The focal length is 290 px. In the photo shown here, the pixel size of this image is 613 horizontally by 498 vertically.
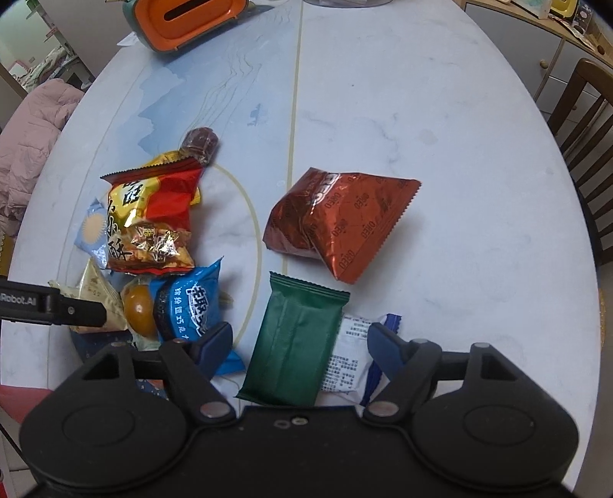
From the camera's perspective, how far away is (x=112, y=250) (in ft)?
0.615

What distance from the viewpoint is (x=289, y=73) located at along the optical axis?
292 millimetres

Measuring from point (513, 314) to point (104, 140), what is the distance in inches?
20.67

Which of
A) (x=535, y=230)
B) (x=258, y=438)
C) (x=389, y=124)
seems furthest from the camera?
(x=389, y=124)

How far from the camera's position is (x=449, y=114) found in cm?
24.1

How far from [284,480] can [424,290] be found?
18.3cm

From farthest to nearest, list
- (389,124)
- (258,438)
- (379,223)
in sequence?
(389,124)
(379,223)
(258,438)

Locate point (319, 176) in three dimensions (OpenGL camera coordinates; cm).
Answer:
(1.1, 5.3, -17.2)

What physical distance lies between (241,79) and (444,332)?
35.2cm

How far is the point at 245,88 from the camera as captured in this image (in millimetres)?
294

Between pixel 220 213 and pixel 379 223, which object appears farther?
pixel 220 213

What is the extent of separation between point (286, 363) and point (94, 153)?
0.392 meters

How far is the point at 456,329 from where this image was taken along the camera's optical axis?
18.2 centimetres

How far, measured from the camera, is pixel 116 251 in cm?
18.7

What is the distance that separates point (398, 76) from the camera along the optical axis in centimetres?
26.8

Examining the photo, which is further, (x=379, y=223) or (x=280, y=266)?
(x=280, y=266)

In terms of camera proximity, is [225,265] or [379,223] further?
[225,265]

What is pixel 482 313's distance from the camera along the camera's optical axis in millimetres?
182

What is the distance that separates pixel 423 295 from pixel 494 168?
0.485ft

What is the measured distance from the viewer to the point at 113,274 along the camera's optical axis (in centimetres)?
24.1

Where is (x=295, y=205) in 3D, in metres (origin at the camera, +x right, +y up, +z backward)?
(-0.004, 0.035, -0.178)

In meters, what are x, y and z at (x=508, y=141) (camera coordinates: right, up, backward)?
(0.216, 0.124, -0.221)

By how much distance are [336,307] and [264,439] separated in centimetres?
13.2
